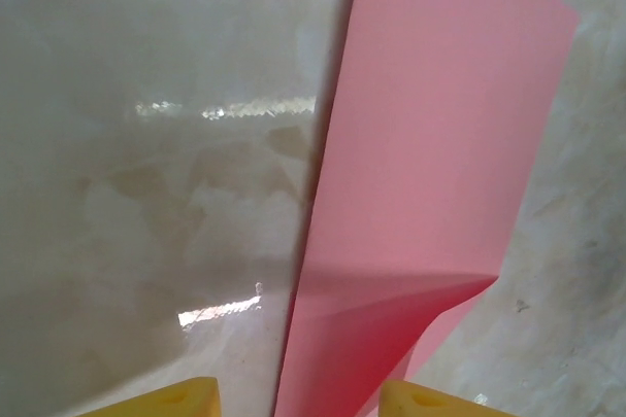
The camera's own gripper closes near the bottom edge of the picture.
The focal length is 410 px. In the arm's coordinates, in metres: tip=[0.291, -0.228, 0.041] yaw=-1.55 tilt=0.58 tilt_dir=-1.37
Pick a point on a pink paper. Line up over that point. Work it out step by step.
Pink paper: at (447, 81)
Going straight down, the gripper lands at: (250, 344)
Offset right in the image ≈ 0.064 m
Offset up in the image ≈ 0.070 m
Image right, in the arm's axes = (cos(yaw), sin(yaw)) = (cos(-1.55), sin(-1.55)) = (0.021, -1.000)
Image up, in the arm's axes = (-sin(yaw), cos(yaw)) = (1.000, 0.021)
Move = offset right × image right + offset up × image up = 0.064 × (0.021, -1.000) + 0.070 × (1.000, 0.021) = (0.071, -0.063) m
New position = tip + move = (0.291, -0.228) + (0.071, -0.063) = (0.362, -0.291) m
Distance to move = √(0.071² + (-0.063)²) = 0.095 m
Already lined up (within 0.02 m)? 0.095 ≥ 0.02, so no
